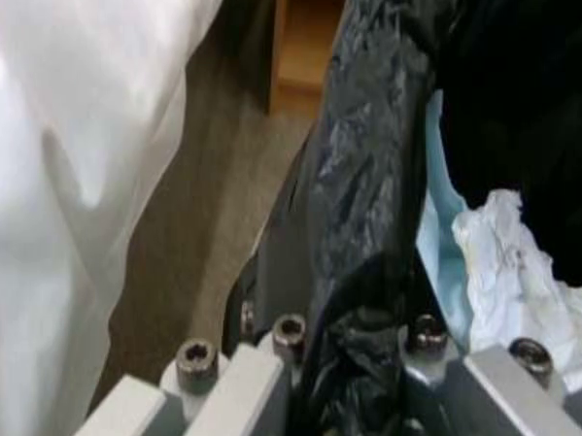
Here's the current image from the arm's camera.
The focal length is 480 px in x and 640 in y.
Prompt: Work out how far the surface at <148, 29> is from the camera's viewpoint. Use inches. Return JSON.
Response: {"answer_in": 8.4}

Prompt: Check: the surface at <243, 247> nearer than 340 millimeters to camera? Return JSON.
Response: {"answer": false}

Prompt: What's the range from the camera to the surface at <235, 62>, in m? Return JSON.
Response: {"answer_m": 0.909}

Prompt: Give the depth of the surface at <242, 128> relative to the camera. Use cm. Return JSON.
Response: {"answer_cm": 82.3}

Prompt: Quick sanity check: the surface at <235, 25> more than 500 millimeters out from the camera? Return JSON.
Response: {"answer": true}

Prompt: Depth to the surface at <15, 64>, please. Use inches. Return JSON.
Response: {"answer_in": 5.3}

